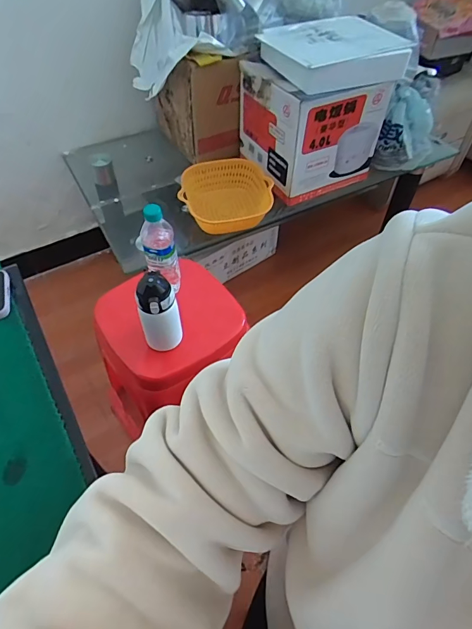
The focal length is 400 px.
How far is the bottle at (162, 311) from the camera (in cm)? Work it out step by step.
Edge pixels: (149, 271), (166, 352)
Real span ≈ 15.7 cm
Apparent span = √((166 − 149)² + (352 − 271)²) = 83 px
Depth = focal length × real span / apparent span = 400 × 15.7 / 83 = 75.7 cm
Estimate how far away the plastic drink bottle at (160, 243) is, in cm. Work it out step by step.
Edge pixels: (160, 206), (175, 292)
Real span ≈ 18.3 cm
Apparent span = √((175 − 160)² + (292 − 206)²) = 87 px
Depth = focal length × real span / apparent span = 400 × 18.3 / 87 = 84.1 cm
